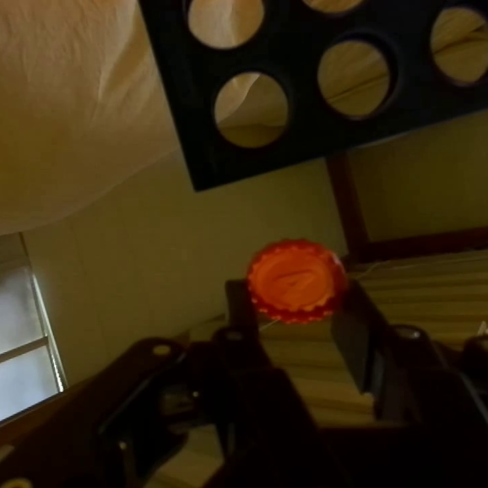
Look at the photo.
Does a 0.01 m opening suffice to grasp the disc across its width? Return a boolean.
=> False
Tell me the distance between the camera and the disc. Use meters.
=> Approx. 0.158 m
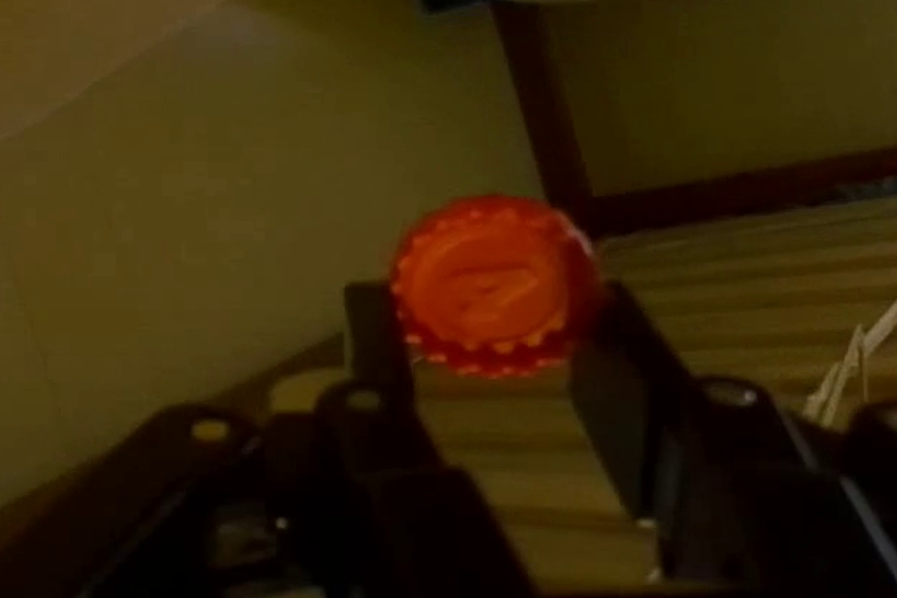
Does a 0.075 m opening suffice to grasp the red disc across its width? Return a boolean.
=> True
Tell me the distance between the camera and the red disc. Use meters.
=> Approx. 0.147 m
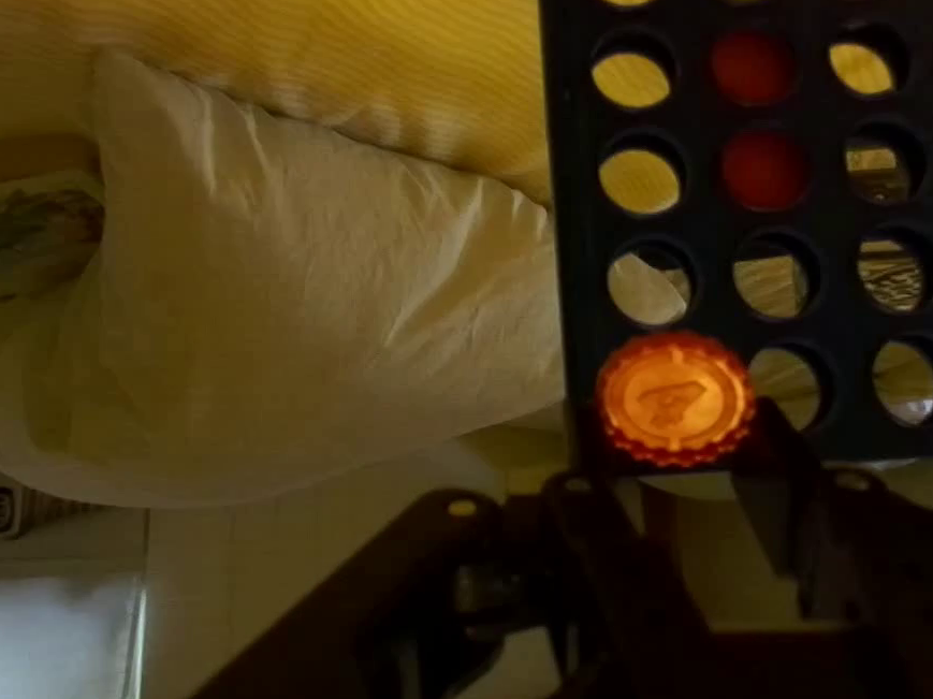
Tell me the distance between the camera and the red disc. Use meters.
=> Approx. 0.153 m
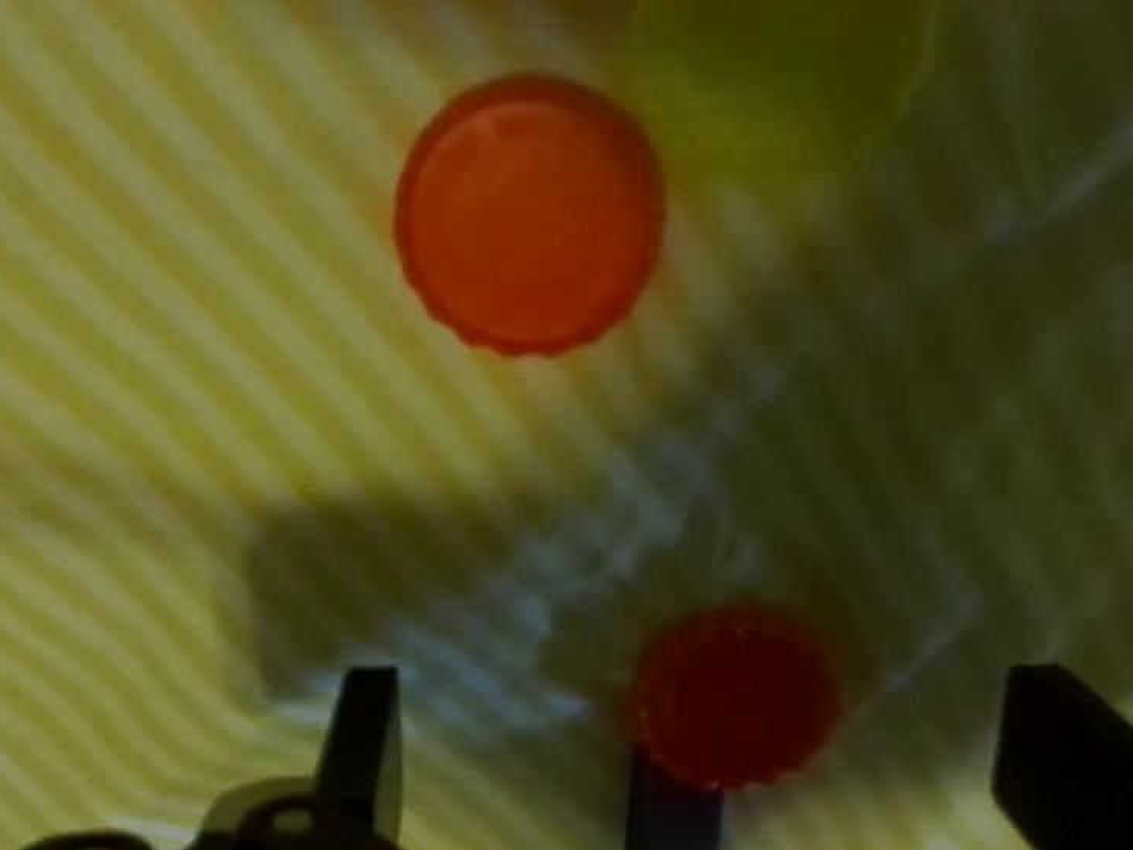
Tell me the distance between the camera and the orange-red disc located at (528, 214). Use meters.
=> Approx. 0.134 m
